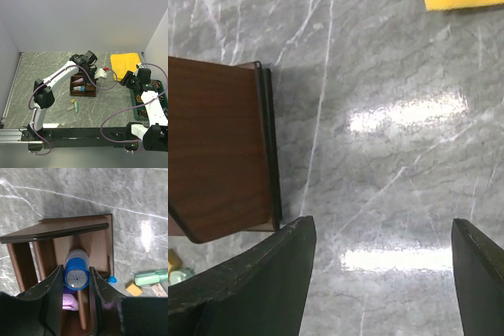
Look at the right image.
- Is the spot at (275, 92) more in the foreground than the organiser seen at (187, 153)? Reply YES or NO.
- NO
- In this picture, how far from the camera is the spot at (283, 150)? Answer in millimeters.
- The estimated depth of the spot at (283, 150) from the camera is 365 mm.
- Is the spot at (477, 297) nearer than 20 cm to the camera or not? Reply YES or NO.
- YES
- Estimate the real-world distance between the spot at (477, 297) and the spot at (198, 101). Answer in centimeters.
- Straight-line distance, the spot at (477, 297) to the spot at (198, 101): 26.4 cm.
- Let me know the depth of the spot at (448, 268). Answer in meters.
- The depth of the spot at (448, 268) is 0.293 m.
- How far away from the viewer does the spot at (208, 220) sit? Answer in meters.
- The camera sees the spot at (208, 220) at a depth of 0.306 m.
